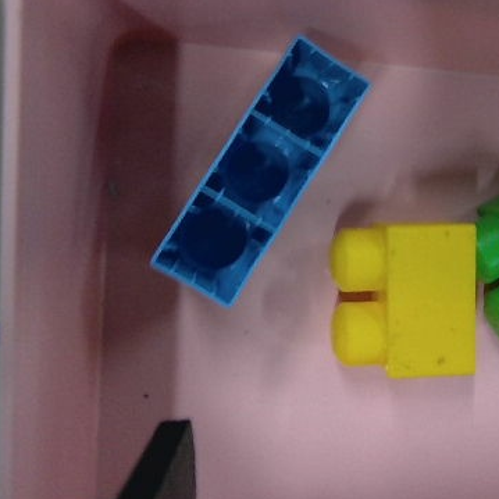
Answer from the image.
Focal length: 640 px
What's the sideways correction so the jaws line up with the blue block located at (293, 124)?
Left 35 mm

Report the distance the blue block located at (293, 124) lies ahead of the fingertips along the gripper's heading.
115 mm

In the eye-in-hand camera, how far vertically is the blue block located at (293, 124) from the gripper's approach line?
Up 75 mm

